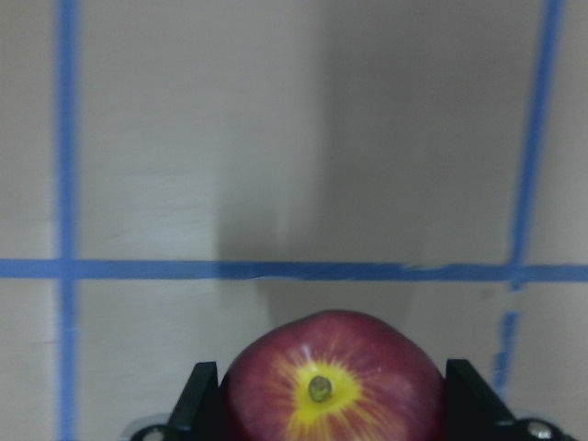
### Estimate the camera's range to the surface at column 488, row 268.
23.8 centimetres.

### If you stretched a string from the surface at column 64, row 317 straight to the surface at column 474, row 355, how long would it be?
22.6 centimetres.

### what is distance of the surface at column 431, row 223 to the camera
23.1 centimetres.

### The surface at column 431, row 223 from the surface at column 385, row 292, distance?
4.5 centimetres.

